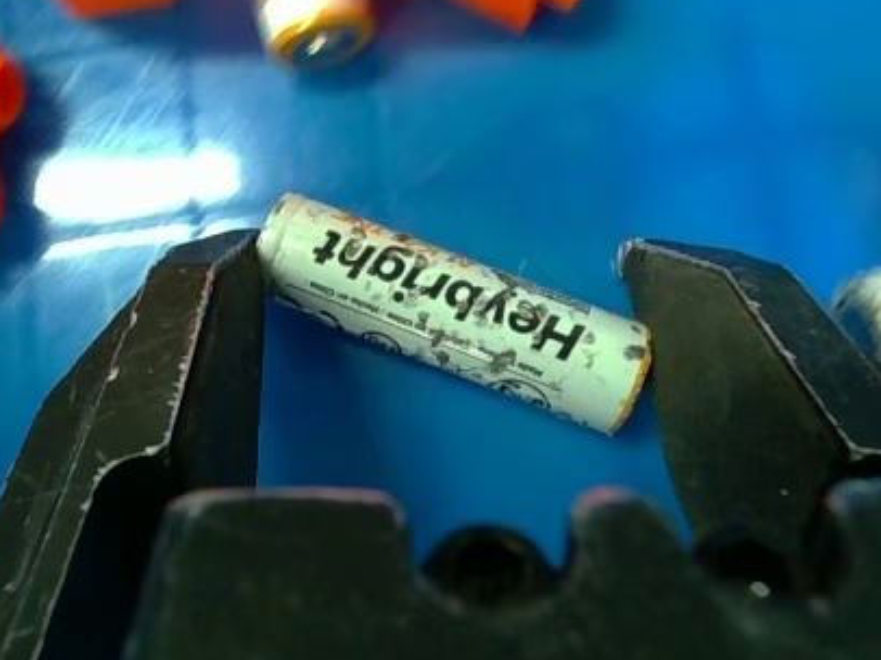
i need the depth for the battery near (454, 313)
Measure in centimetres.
10.0
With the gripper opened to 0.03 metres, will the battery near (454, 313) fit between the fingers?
Yes.
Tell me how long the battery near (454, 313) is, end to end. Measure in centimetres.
4.8
